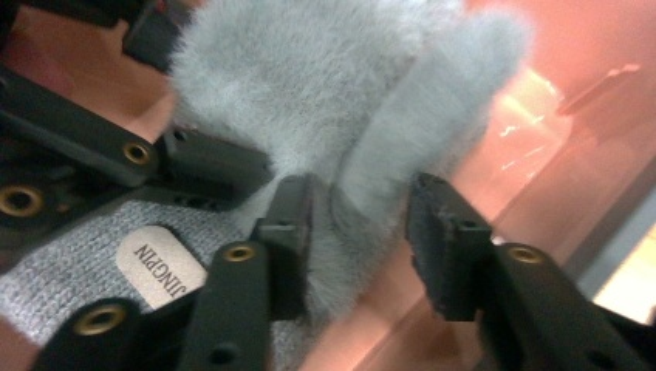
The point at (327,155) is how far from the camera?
The depth is 11.4 cm.
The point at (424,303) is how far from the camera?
The depth is 14.5 cm.
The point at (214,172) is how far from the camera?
The depth is 9.8 cm.
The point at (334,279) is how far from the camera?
The depth is 11.5 cm.
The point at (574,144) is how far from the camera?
The depth is 15.6 cm.
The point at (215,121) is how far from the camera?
The depth is 11.6 cm.
